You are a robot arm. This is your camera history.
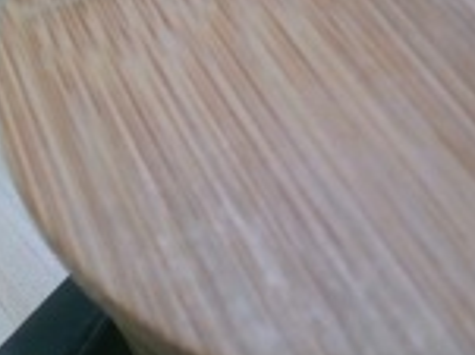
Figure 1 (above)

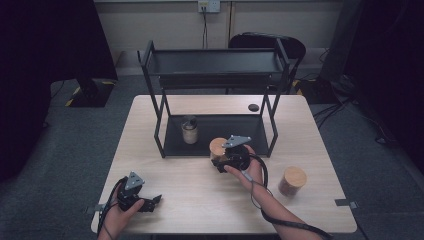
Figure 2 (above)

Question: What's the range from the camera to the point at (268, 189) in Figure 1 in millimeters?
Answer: about 51 mm

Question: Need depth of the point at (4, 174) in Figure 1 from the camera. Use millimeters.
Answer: about 188 mm

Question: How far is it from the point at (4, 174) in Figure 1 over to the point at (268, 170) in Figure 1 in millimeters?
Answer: about 150 mm

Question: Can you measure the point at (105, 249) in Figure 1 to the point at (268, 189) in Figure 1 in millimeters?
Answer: about 12 mm

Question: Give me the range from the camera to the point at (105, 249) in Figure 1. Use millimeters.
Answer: about 50 mm

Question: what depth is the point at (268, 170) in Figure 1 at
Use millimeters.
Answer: about 52 mm

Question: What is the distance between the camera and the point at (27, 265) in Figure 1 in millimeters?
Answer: about 170 mm

